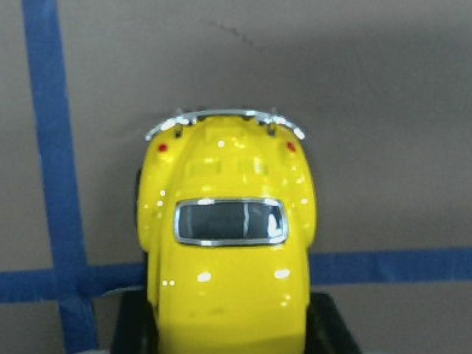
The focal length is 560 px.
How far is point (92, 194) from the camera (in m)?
0.165
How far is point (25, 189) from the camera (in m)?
0.165
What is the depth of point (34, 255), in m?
0.168
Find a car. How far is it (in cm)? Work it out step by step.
Location: (224, 201)
Edge pixels: (147, 261), (307, 261)
Size in pixels = 307 − 147 = 160 px
Physical size ≈ 3.7 cm
Depth = focal length × physical size / size in pixels = 560 × 3.7 / 160 = 12.9 cm
